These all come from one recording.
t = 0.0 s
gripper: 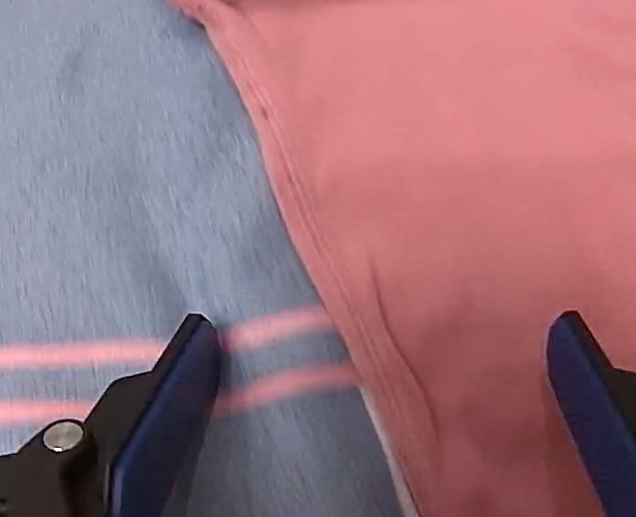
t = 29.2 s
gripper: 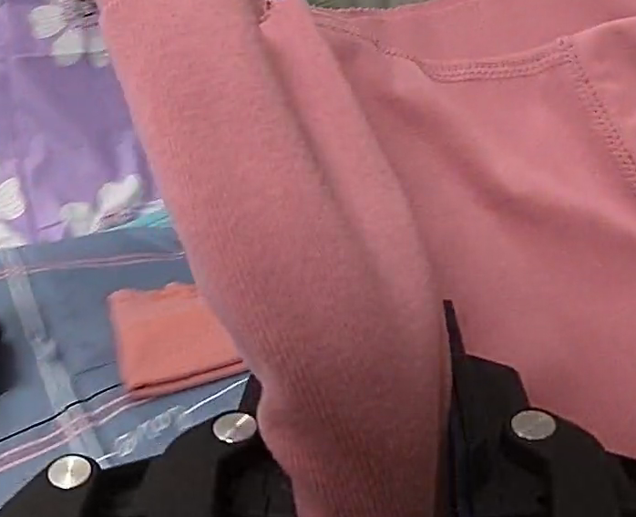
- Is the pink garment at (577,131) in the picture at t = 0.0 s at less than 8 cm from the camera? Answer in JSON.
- {"result": false}
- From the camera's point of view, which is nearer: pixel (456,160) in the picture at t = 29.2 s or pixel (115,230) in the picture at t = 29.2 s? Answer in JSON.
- {"result": "pixel (456,160) in the picture at t = 29.2 s"}
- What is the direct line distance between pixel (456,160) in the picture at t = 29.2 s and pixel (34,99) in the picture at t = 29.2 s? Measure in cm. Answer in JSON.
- {"result_cm": 101.1}
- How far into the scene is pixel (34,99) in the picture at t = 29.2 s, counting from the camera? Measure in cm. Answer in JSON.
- {"result_cm": 93.9}
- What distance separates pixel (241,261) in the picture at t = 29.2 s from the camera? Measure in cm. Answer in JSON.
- {"result_cm": 7.0}
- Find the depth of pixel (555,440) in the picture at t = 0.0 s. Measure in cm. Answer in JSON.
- {"result_cm": 10.9}
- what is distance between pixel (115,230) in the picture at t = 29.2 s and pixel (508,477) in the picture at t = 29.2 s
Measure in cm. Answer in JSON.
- {"result_cm": 83.1}
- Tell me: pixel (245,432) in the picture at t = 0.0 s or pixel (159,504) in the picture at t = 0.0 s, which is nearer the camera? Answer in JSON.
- {"result": "pixel (159,504) in the picture at t = 0.0 s"}
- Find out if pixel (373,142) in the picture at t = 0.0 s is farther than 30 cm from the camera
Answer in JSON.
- {"result": false}
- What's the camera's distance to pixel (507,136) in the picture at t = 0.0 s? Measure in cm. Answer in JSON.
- {"result_cm": 15.3}
